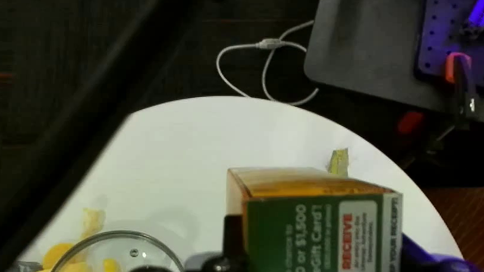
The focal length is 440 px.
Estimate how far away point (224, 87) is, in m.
1.41
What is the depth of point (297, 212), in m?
0.13
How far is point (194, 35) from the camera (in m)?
1.47
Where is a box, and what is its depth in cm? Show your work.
Position in the image: (320, 217)
Edges: (248, 253), (399, 253)
Size in pixels = 399 - 248 = 151 px
Physical size ~ 4.8 cm
Depth = focal length * physical size / size in pixels = 440 * 4.8 / 151 = 14.0 cm
